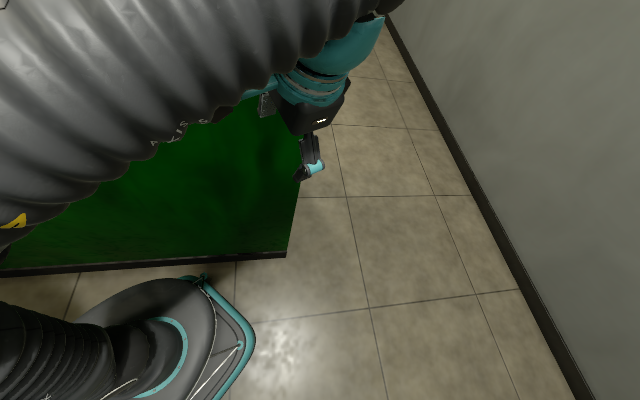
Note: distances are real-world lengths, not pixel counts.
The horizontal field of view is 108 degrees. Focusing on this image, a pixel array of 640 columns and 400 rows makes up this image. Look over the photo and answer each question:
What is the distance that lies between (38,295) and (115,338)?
827 mm

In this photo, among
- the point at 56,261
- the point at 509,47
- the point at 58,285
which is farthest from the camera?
the point at 509,47

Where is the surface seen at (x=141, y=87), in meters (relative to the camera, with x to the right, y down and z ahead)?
(-0.071, -0.045, 0.093)

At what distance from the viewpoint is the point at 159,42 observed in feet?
0.29

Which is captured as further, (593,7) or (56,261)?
(593,7)

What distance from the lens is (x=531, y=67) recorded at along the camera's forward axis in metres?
1.22

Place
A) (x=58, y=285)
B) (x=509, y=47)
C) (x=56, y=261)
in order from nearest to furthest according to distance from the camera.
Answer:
(x=56, y=261), (x=58, y=285), (x=509, y=47)

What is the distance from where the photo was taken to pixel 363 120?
68.74 inches

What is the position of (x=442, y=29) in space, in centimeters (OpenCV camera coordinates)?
(95.3, -132.7, 181.8)

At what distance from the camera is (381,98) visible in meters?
1.93

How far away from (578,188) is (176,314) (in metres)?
1.65

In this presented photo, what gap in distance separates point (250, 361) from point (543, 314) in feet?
4.65

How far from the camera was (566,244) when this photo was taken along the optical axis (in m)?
1.09

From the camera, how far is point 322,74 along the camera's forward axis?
0.602 ft

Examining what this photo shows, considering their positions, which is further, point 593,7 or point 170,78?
point 593,7

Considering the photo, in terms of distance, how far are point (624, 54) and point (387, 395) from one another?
5.316 ft

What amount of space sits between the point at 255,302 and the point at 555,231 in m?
1.45

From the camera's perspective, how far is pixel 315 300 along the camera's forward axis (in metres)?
1.06

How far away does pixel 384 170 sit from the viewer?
60.42 inches

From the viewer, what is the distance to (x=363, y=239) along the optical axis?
1.26 metres

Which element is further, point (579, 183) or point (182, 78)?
point (579, 183)

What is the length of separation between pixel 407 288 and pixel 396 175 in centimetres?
70.8

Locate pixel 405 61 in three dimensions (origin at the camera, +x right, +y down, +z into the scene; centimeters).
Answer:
(83.5, -135.3, 228.2)
